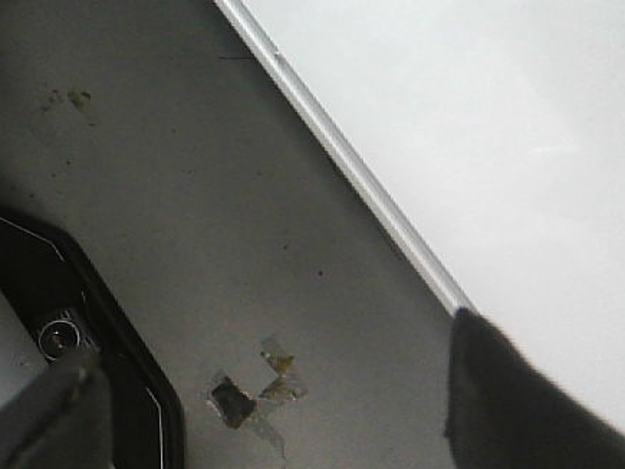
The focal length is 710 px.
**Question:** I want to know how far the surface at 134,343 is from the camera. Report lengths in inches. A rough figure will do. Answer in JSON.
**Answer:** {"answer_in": 39}

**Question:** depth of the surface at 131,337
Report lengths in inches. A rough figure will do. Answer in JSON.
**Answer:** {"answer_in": 39}

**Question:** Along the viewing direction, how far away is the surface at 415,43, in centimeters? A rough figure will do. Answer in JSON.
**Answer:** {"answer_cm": 36}

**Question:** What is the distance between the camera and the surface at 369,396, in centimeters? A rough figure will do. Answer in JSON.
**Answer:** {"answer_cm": 104}

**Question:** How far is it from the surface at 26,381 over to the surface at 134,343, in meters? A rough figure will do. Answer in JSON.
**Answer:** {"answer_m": 0.23}

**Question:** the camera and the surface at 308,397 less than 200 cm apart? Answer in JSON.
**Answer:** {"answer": true}

